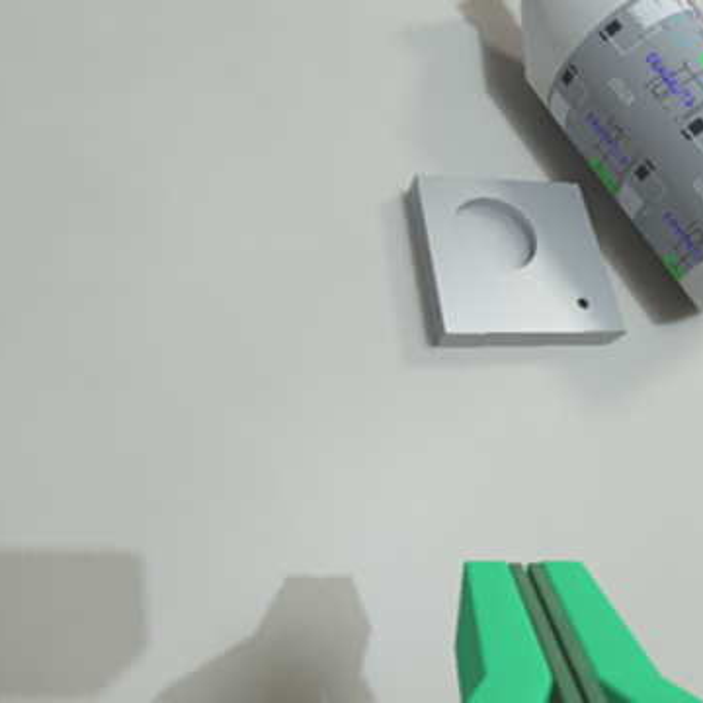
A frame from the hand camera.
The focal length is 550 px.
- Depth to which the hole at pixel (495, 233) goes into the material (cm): 0.5
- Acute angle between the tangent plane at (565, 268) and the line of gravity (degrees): 90
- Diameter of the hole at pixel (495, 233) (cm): 3.6
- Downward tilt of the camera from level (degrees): 64
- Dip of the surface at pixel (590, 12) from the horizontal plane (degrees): 51
